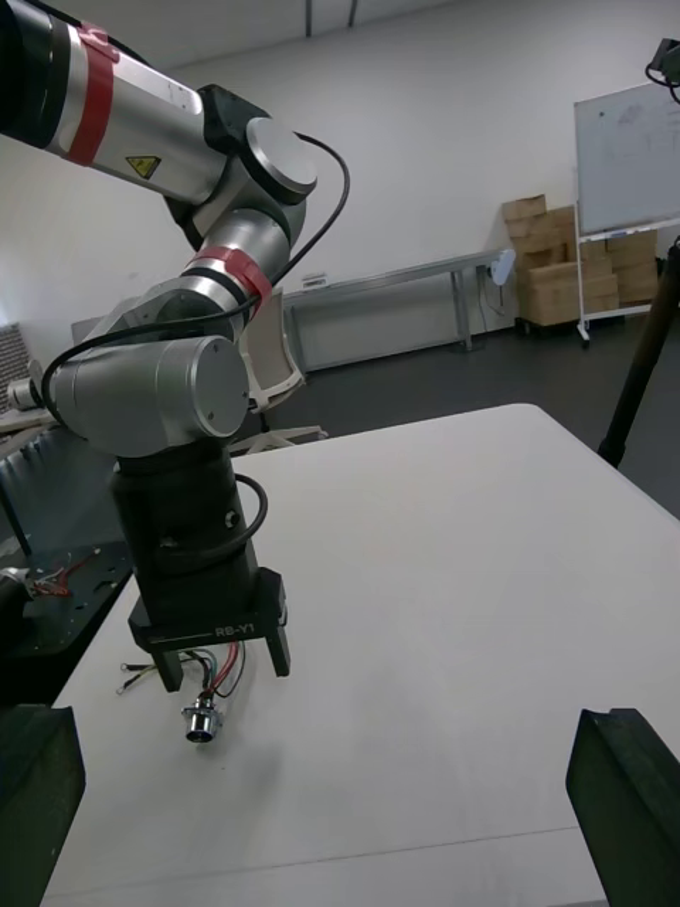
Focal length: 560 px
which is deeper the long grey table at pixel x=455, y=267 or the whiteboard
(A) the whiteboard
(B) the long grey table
B

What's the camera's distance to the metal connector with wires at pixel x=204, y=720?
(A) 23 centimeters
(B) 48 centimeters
B

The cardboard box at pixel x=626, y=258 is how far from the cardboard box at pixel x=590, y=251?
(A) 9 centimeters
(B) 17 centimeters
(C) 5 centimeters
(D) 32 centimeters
D

